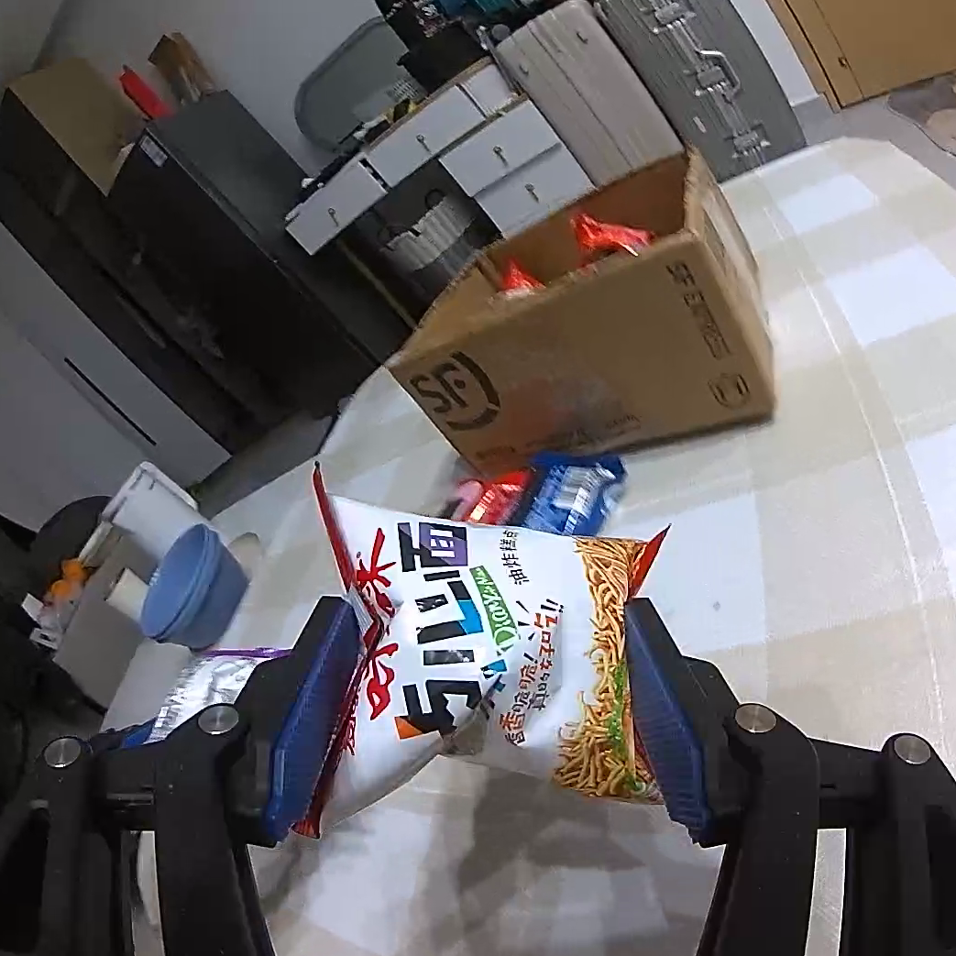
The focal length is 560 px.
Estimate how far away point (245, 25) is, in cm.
179.1
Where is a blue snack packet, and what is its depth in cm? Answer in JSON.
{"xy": [573, 496], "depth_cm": 31.4}
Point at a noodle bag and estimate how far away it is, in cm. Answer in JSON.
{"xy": [496, 649], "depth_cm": 10.2}
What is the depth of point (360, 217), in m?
2.075
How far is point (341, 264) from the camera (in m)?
2.310
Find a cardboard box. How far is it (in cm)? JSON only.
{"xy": [653, 343], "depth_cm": 27.4}
